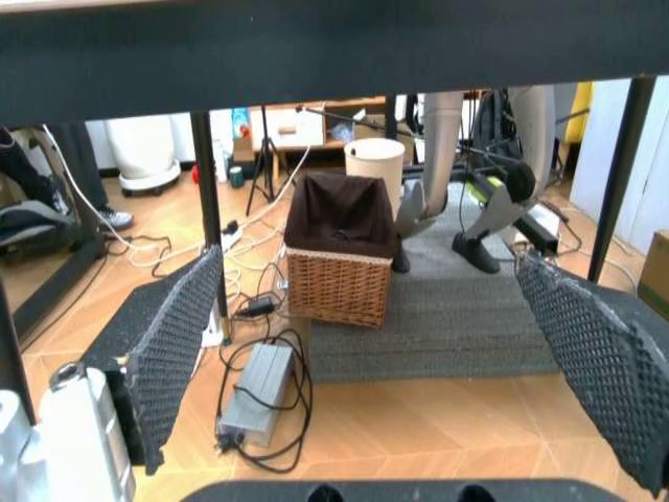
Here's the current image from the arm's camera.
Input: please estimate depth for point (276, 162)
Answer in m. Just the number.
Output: 2.42
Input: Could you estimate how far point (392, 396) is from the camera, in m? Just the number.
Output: 1.00
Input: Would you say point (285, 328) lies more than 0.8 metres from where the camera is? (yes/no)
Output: yes
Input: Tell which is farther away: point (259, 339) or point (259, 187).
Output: point (259, 187)
